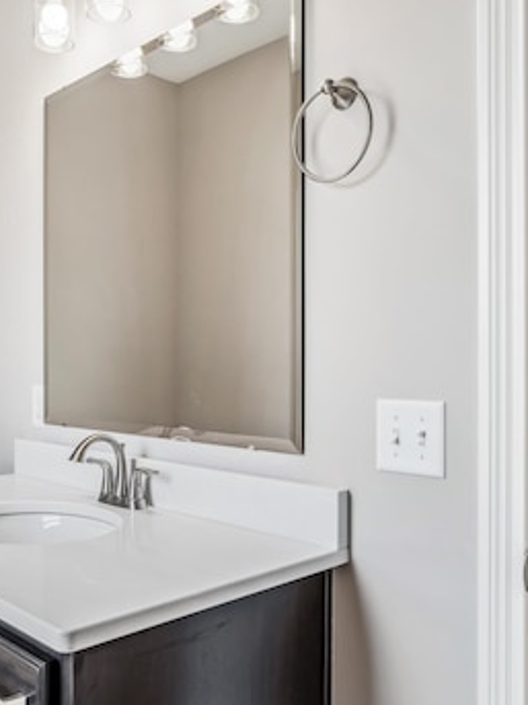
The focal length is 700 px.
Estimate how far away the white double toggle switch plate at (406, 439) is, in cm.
107.8
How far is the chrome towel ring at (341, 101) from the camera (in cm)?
117.1
